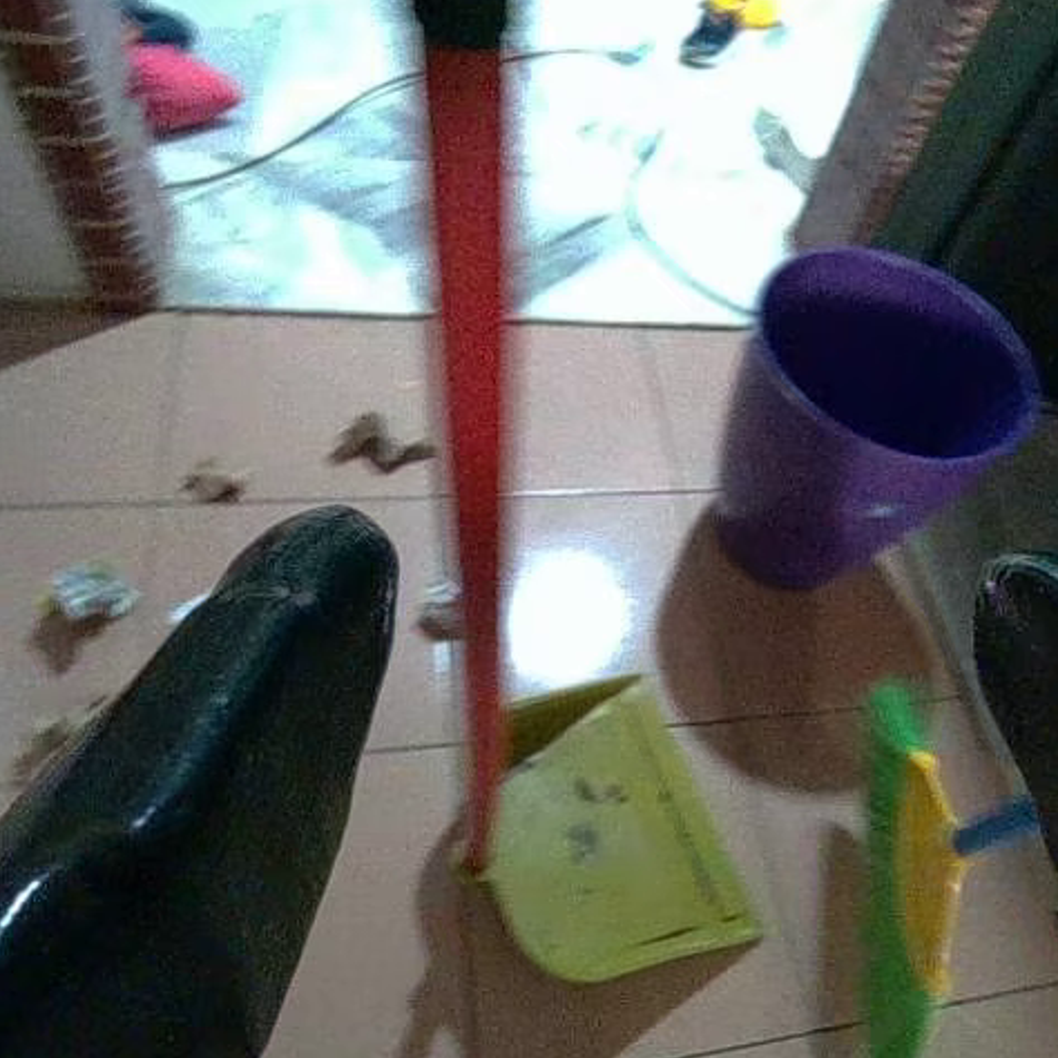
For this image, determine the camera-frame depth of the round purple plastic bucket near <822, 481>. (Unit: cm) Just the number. 82.1
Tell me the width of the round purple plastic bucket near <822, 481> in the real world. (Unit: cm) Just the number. 33.0
